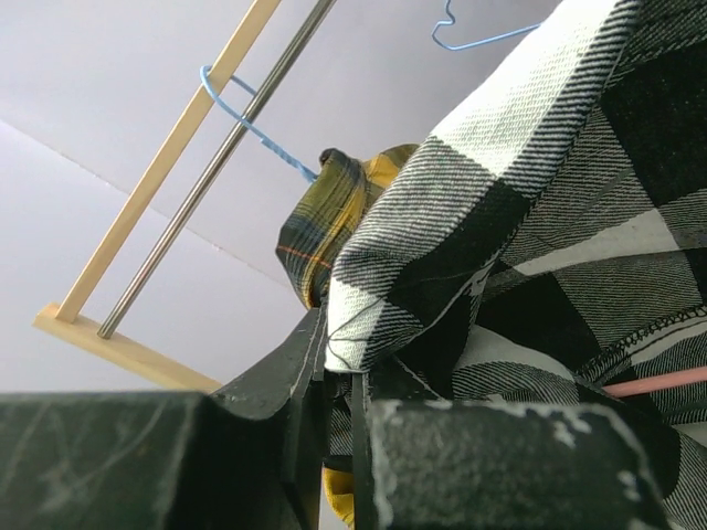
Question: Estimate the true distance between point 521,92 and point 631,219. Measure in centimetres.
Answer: 9.3

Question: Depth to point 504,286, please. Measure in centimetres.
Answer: 15.9

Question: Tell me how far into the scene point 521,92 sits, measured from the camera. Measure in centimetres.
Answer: 7.7

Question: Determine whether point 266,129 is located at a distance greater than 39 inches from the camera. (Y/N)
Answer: N

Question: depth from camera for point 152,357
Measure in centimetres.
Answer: 35.4

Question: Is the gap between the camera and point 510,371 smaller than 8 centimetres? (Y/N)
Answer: N

